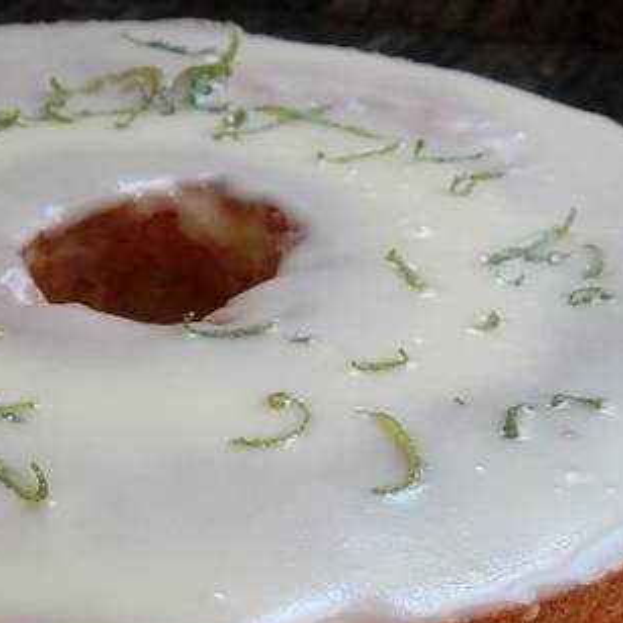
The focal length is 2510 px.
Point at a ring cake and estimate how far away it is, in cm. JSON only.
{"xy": [152, 427], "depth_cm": 42.4}
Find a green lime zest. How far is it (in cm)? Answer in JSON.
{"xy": [296, 118], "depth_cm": 54.2}
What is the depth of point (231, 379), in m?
0.437
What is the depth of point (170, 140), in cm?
53.1
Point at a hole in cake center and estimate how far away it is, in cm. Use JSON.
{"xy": [162, 253], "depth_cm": 52.0}
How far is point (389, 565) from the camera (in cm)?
39.6
